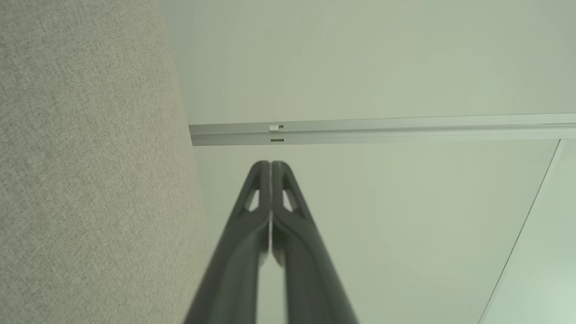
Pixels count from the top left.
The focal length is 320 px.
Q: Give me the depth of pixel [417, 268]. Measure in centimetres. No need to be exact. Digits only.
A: 105
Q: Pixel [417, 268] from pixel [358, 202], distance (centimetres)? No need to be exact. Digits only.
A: 33
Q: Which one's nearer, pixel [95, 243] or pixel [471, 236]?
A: pixel [95, 243]
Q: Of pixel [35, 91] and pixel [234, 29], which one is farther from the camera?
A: pixel [234, 29]
